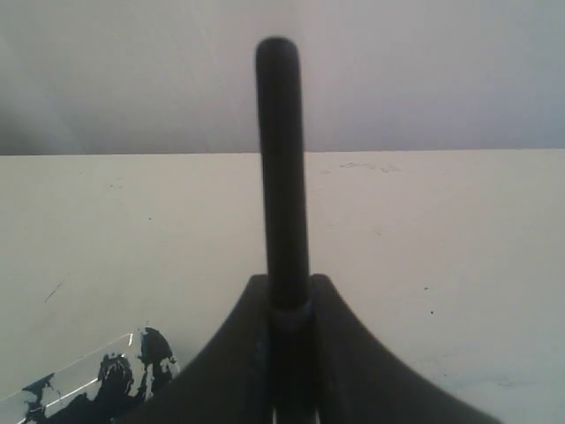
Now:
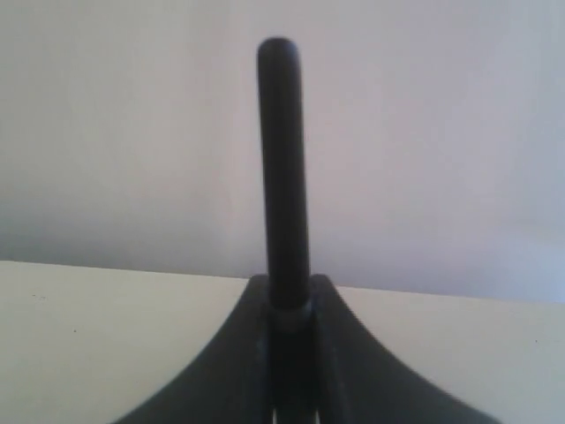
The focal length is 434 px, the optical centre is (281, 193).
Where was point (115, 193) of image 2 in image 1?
[175, 56]
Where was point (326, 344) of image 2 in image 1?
on the gripper
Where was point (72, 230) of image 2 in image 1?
[144, 109]
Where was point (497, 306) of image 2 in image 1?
out of view
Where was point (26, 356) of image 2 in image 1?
[105, 240]
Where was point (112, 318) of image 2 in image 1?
[189, 197]
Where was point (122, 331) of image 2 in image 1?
[199, 210]
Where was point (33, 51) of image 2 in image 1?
out of view
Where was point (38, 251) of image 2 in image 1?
[119, 138]
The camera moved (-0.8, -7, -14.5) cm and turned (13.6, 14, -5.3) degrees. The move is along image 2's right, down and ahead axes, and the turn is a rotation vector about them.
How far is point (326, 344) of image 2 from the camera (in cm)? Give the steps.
Same point in image 1: it moves with the camera, so can't triangulate
Depth by eye ≈ 8.4 cm
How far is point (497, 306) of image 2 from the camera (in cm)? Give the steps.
Same point in image 1: out of view, so can't triangulate
Depth by eye ≈ 60.9 cm
